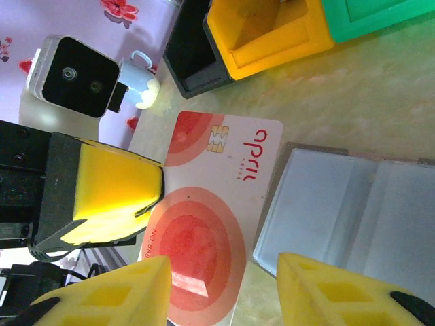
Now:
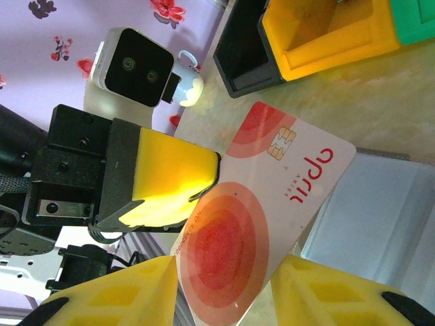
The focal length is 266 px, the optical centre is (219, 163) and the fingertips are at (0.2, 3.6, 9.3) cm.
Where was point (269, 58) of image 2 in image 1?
[216, 58]
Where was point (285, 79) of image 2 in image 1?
[234, 78]
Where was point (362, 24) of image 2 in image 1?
[299, 22]
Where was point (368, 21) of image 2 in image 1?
[304, 20]
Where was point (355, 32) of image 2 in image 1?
[293, 31]
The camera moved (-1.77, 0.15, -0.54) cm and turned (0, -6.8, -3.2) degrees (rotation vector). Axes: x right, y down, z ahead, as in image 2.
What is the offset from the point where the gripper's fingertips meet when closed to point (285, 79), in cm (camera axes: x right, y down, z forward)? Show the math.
In image 1: (234, 78)
Lens distortion: small, but there's too little parallax to triangulate reliably
Estimated depth ≈ 28.7 cm
Right of the camera ≈ 7.2 cm
Down from the camera ≈ -9.2 cm
From the fingertips = (right, down, depth) - fingertips = (7.2, -9.2, 28.7) - (0.2, 3.6, 9.3) = (7.0, -12.8, 19.4) cm
Between the fingers? no
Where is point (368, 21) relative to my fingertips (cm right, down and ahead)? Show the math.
In image 1: (304, 20)
Lens distortion: small, but there's too little parallax to triangulate reliably
Estimated depth ≈ 19.2 cm
Right of the camera ≈ 11.0 cm
Down from the camera ≈ -10.4 cm
From the fingertips = (right, down, depth) - fingertips = (11.0, -10.4, 19.2) - (0.2, 3.6, 9.3) = (10.8, -14.0, 9.9) cm
Between the fingers? no
